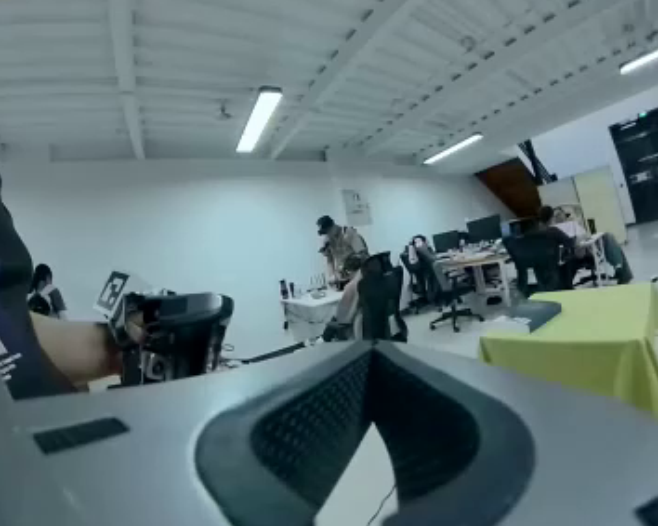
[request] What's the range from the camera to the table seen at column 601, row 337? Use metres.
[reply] 0.657 metres.
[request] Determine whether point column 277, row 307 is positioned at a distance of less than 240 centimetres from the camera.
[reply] No.
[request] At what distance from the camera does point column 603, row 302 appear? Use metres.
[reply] 0.868 metres.
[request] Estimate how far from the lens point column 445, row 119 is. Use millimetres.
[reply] 3859 millimetres.
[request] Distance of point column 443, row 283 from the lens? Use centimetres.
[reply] 333.2 centimetres.
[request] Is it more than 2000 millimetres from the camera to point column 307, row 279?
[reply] Yes.
